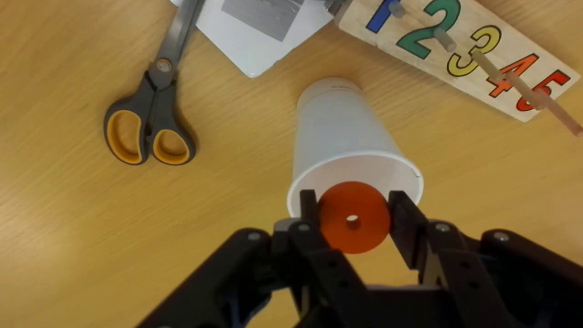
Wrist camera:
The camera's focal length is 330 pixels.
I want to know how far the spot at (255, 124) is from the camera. 30.6cm
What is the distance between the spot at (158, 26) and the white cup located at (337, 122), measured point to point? 14.6cm
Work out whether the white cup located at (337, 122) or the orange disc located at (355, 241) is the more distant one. The white cup
